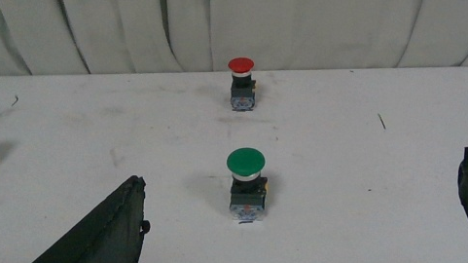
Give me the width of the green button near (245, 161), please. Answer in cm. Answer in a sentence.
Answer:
The estimated width of the green button near (245, 161) is 3.7 cm.
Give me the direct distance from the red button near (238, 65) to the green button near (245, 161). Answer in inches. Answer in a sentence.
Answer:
The 3D distance between the red button near (238, 65) and the green button near (245, 161) comes to 8.4 in.
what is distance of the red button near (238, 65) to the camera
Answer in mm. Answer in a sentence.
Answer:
In camera coordinates, the red button near (238, 65) has a depth of 571 mm.
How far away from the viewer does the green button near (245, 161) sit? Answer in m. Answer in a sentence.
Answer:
In camera coordinates, the green button near (245, 161) has a depth of 0.385 m.
